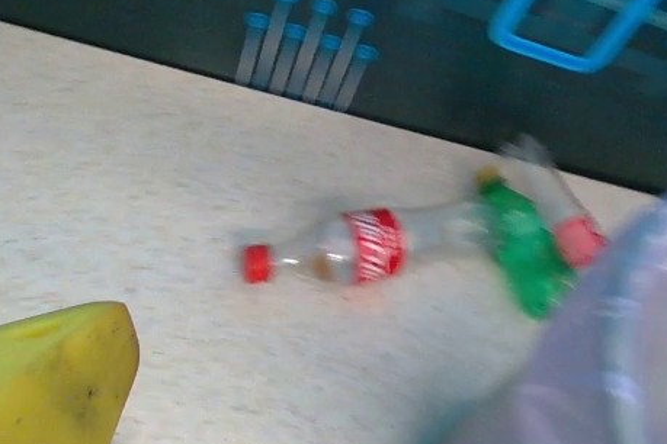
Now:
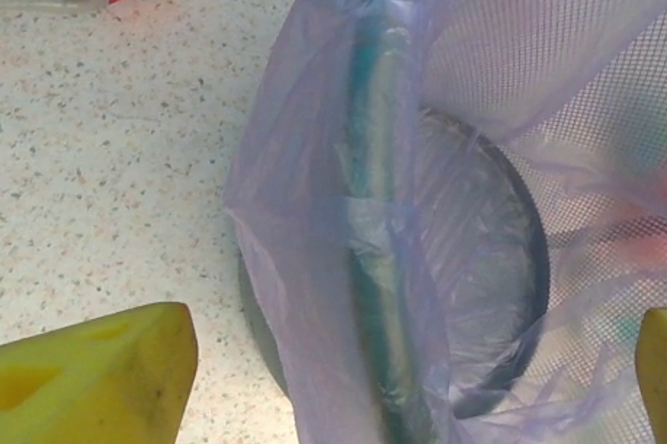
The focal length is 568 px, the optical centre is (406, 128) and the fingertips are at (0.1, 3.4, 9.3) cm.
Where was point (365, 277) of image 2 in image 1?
[618, 409]
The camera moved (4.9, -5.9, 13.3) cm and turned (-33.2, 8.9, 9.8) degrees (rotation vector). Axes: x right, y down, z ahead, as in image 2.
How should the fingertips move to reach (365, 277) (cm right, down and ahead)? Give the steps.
Match in image 1: (618, 409)
Lens distortion: small
With the camera's turn undone = (618, 409) rotated by (33.2, -8.9, -9.8) degrees = (520, 29)
Parallax in y = 29 - 277 = -248 px
Pixels from centre = 29 - 128 = -99 px
Depth = (focal length * move down - pixels from centre * move ahead) / parallax = (568 * (-5.9) - (-99) * 13.3) / (-248) = (-3351.2 - (-1316.7)) / (-248) = -2034.5 / (-248) = 8.2 cm
Right of the camera = (x - centre x) * depth / focal length = (365 - 406) * 8.2 / 568 = -0.6 cm
Down from the camera = (y - centre y) * depth / focal length = (277 - 128) * 8.2 / 568 = 2.2 cm
Offset = (right, down, depth) - fingertips = (-0.6, 2.2, 8.2) - (0.1, 3.4, 9.3) = (-0.7, -1.2, -1.1) cm
Between the fingers? maybe
